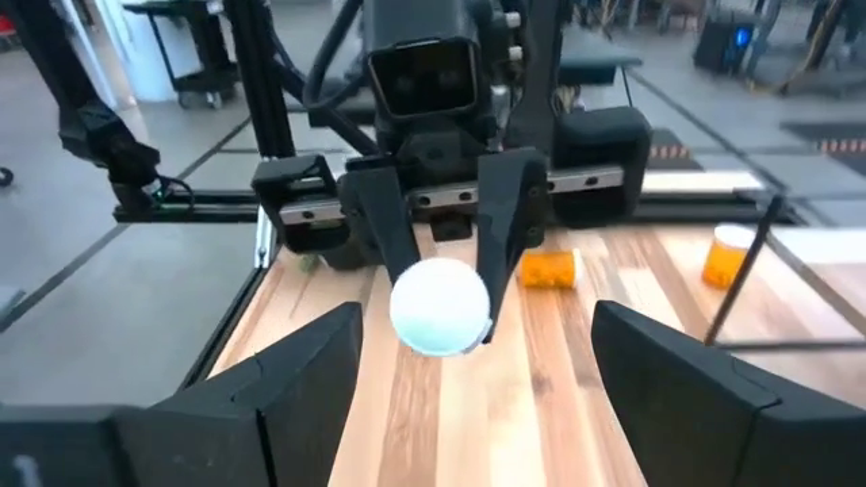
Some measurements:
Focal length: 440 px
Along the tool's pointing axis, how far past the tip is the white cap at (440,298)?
The white cap at (440,298) is 0.9 cm ahead.
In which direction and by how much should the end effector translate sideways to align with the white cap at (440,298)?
About 1.0 cm to the left.
